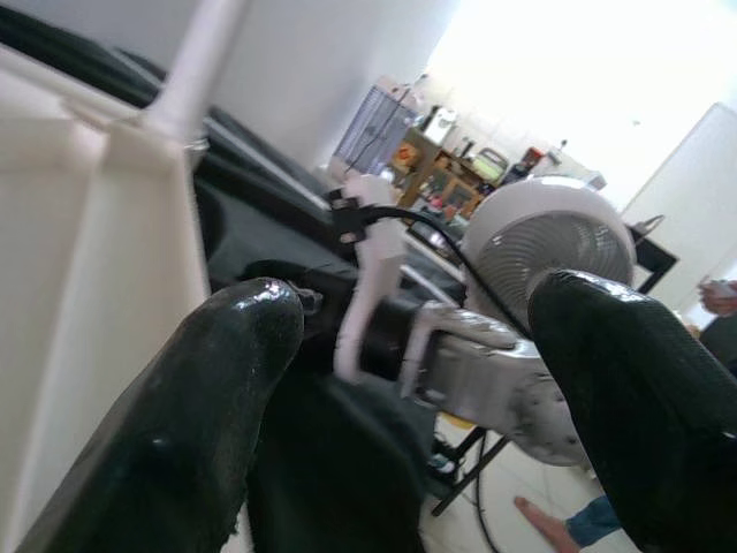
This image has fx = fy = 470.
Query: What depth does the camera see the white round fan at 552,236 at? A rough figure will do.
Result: That's 69 cm.
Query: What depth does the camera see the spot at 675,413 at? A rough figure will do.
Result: That's 6 cm.
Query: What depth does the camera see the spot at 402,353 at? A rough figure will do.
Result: That's 26 cm.
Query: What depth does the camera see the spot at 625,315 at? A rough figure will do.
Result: That's 7 cm.
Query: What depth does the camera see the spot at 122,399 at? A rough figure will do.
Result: That's 6 cm.
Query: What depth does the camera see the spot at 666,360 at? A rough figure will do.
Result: That's 6 cm.
